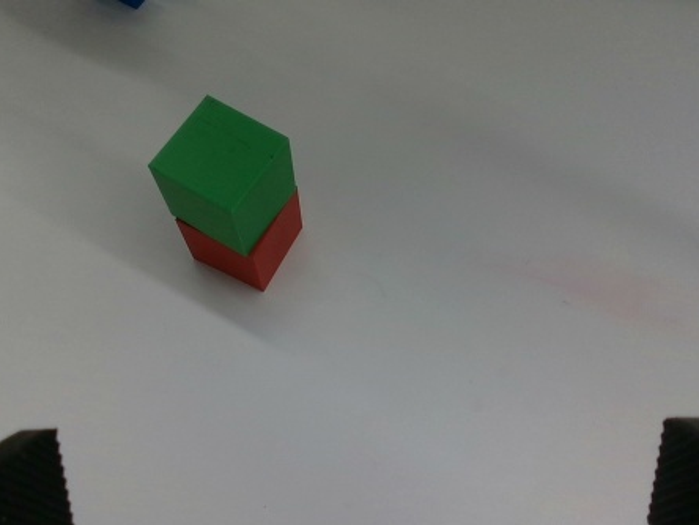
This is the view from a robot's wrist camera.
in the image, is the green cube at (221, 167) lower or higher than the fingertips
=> Higher
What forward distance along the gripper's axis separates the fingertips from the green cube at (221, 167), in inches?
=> About 9.3 in
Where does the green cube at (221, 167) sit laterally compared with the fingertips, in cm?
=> Left by 6.4 cm
